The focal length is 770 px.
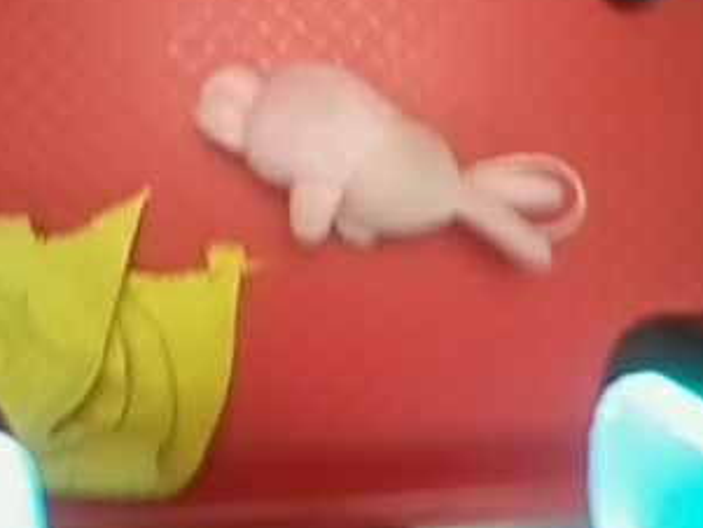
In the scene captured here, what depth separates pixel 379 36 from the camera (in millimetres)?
239

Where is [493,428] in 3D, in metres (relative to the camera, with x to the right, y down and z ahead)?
(0.046, 0.053, 0.257)

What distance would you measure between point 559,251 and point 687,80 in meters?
0.070

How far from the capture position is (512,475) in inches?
9.90

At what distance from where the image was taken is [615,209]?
0.249 metres

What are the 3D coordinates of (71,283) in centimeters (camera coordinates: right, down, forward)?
(-8.5, 0.7, 23.3)

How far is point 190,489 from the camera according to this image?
0.816ft

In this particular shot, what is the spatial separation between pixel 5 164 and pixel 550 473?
0.198m

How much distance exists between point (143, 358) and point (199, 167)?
0.061m

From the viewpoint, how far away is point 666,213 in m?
0.250

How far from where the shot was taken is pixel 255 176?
0.792 ft

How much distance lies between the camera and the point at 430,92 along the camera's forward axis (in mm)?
241

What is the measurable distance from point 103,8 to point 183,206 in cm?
6.8

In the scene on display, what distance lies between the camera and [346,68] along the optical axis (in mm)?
239

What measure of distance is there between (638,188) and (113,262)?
168 mm

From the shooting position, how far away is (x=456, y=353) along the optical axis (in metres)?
0.253

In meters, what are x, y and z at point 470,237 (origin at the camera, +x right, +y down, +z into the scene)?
(0.038, -0.008, 0.247)
